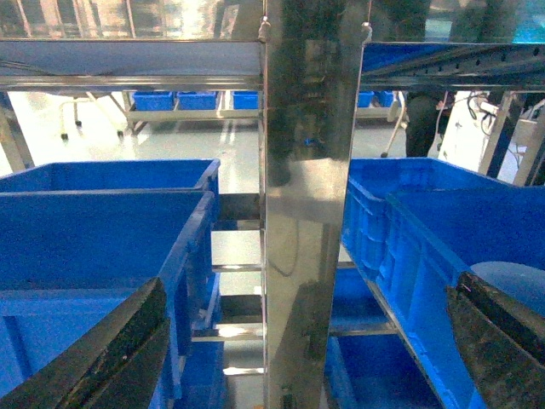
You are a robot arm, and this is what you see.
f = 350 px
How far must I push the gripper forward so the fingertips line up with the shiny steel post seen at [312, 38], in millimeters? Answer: 66
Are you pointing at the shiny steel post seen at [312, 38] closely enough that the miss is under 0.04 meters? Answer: no
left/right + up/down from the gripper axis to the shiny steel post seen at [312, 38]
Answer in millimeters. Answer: 4 to the right; 62 up
